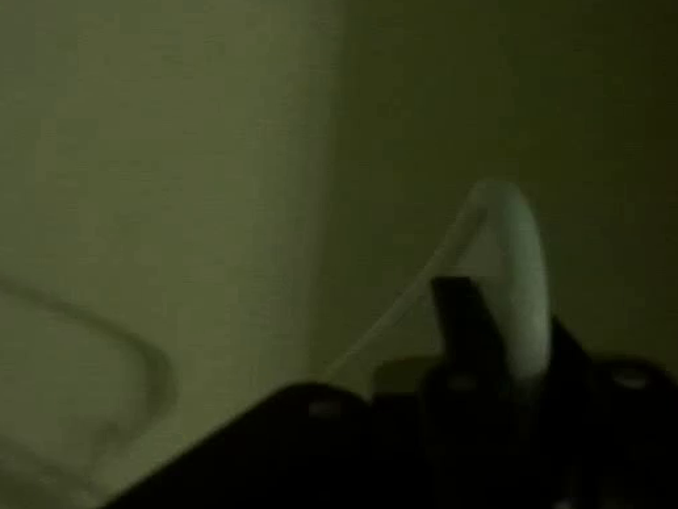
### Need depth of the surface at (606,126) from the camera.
about 860 millimeters

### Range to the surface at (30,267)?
about 705 millimeters

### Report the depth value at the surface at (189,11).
about 790 millimeters

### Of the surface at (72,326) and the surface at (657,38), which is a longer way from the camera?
the surface at (657,38)

